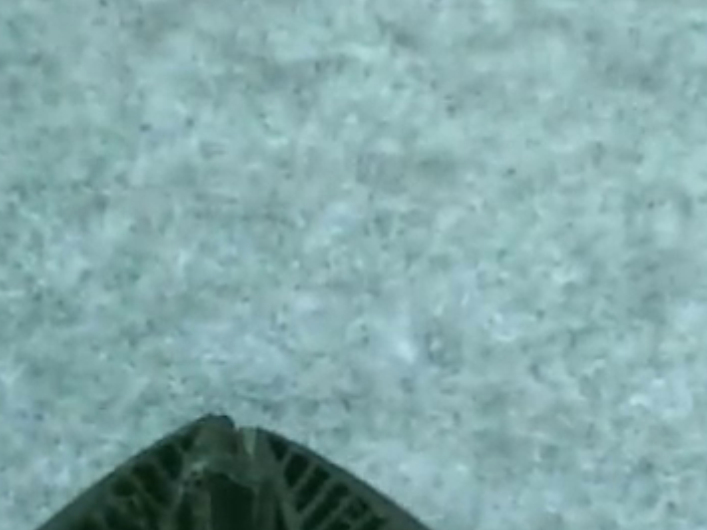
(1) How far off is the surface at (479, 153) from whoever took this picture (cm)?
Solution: 12.8
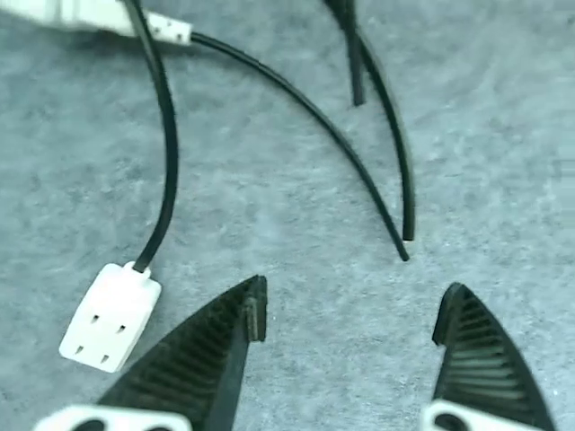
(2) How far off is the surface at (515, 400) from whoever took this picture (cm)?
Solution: 8.1
